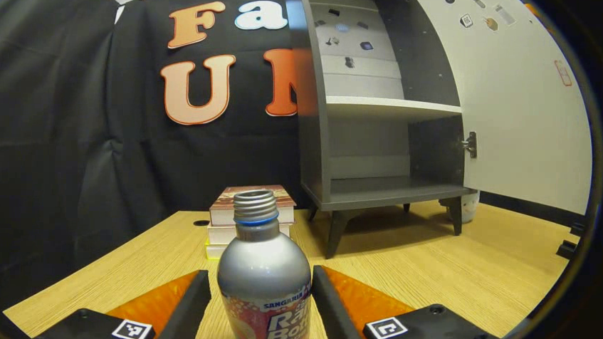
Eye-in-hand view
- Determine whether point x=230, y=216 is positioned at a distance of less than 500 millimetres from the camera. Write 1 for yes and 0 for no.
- 1
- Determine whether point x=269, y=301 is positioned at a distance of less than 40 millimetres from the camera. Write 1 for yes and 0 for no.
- 0
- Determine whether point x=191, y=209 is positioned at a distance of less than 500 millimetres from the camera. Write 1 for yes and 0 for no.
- 0
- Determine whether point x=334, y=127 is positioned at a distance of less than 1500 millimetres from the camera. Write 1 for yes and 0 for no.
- 1
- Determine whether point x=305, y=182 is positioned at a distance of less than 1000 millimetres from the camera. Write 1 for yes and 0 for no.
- 1
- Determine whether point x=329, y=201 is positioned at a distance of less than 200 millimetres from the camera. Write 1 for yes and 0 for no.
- 0
